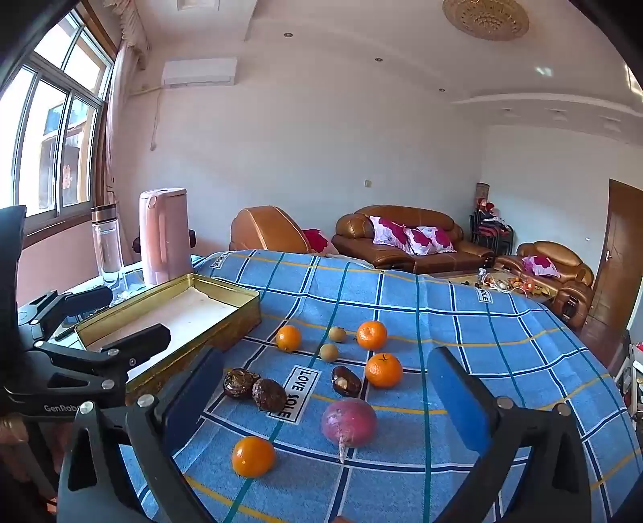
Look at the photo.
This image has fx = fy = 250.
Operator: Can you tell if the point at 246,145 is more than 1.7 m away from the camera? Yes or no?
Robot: yes
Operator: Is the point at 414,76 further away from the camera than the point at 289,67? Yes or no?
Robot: yes
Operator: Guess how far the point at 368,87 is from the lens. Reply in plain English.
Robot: Its depth is about 2.45 m.
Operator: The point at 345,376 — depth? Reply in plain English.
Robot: Somewhere near 0.27 m.
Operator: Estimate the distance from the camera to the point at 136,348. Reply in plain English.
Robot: Maybe 0.10 m.
